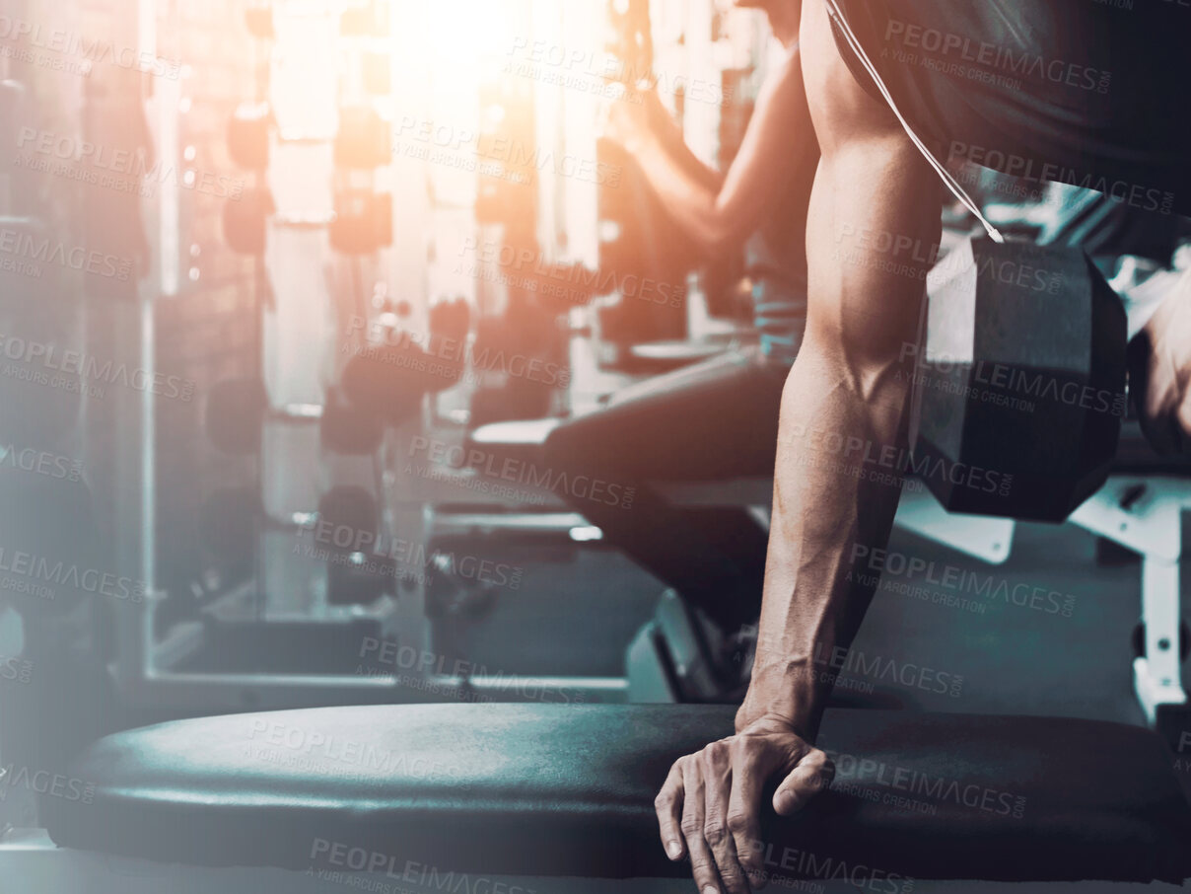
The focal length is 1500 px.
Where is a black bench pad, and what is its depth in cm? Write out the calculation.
Location: (616, 783)
Opposite edges: (50, 801), (1181, 801)
Apparent size = 1181 - 50 = 1131 px
True size ≈ 71.0 cm
Depth = focal length × true size / apparent size = 1500 × 71.0 / 1131 = 94.2 cm
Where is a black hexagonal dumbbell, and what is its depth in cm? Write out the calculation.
Location: (1018, 381)
Opposite edges: (1008, 516), (1031, 244)
Apparent size = √((1031 - 1008)² + (516 - 244)²) = 273 px
True size ≈ 17.1 cm
Depth = focal length × true size / apparent size = 1500 × 17.1 / 273 = 94.0 cm
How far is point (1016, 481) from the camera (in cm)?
98.9
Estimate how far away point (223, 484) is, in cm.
111.6
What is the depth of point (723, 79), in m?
1.06
